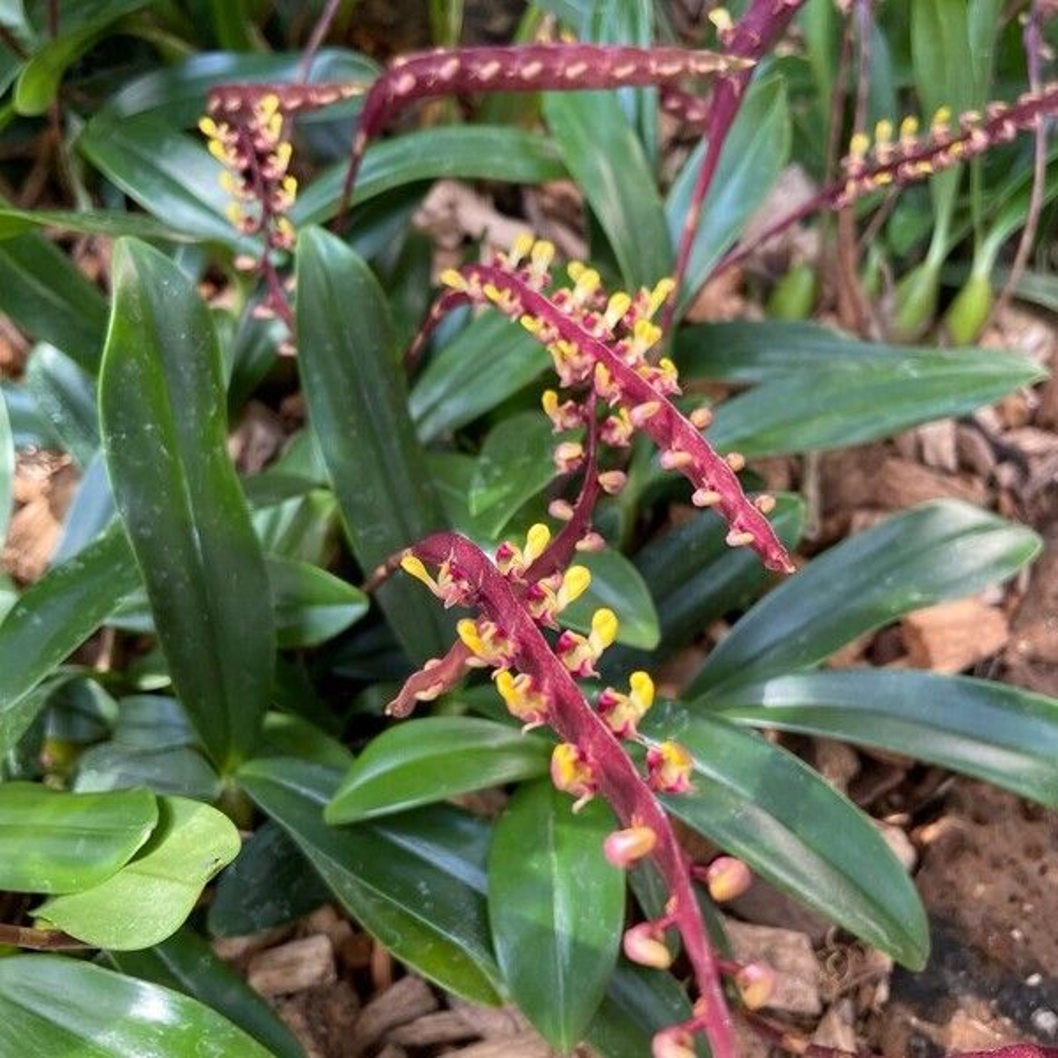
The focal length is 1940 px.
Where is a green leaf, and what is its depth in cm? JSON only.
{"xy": [184, 499], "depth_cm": 48.7}
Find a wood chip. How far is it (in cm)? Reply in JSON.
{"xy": [508, 1048], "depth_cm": 50.7}
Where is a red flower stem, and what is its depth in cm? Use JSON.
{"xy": [515, 80], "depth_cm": 48.9}
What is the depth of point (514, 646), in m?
0.39
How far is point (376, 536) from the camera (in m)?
0.52
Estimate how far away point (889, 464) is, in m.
0.67
